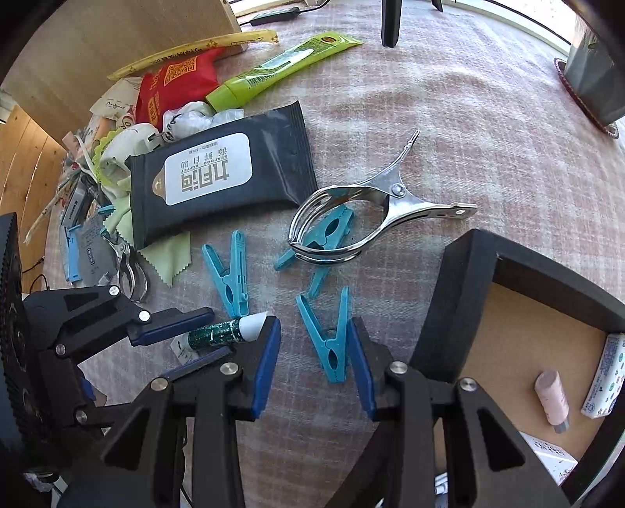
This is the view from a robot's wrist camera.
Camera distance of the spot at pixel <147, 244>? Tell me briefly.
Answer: Maybe 0.151 m.
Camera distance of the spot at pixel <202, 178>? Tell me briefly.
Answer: Maybe 0.144 m.
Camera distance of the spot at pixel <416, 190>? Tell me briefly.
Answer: Maybe 0.134 m.
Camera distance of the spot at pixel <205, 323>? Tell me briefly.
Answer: Maybe 0.144 m.
